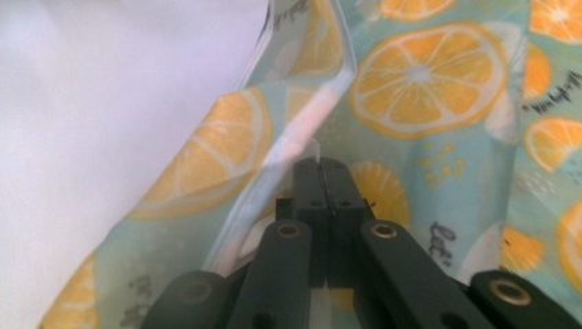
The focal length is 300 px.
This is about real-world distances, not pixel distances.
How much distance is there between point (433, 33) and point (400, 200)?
4.22 inches

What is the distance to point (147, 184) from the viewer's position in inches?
5.35

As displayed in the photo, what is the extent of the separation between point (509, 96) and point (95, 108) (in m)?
0.201

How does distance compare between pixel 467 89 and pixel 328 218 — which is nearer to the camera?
pixel 328 218

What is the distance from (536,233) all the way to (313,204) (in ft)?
0.242

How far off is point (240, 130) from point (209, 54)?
0.272ft

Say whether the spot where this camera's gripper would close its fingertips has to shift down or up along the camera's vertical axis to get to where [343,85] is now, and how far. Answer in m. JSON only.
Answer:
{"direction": "up", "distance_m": 0.046}

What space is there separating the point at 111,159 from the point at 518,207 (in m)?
0.172

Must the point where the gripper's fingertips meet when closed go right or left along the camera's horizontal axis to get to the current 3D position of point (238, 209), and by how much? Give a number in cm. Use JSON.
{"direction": "left", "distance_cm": 2.6}

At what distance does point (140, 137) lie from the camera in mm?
151

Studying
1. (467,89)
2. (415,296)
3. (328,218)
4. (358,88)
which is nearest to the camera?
(415,296)

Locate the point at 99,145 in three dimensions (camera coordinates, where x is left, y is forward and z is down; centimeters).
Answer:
(9.7, 15.1, -0.9)

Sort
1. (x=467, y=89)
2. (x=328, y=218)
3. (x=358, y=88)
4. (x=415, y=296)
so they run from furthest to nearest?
(x=358, y=88), (x=467, y=89), (x=328, y=218), (x=415, y=296)

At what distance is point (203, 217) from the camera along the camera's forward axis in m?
0.096

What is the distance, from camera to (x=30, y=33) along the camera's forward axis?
206 mm

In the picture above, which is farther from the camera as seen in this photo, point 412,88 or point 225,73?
point 225,73

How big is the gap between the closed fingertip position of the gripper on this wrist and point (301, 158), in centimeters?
1.5

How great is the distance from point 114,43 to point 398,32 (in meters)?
0.177

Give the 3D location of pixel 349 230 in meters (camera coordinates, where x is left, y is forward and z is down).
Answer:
(-0.015, 0.078, 0.018)

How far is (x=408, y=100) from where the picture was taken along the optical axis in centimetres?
13.2

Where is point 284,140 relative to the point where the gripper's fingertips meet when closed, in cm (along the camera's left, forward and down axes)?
(1.1, 0.7, -1.6)

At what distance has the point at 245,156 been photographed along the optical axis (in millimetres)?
114

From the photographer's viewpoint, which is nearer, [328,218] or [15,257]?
[328,218]

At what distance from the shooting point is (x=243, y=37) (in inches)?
7.23

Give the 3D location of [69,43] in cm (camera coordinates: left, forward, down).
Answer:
(14.8, 19.8, -8.1)

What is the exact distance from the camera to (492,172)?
98 millimetres

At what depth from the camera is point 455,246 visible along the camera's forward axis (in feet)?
0.303
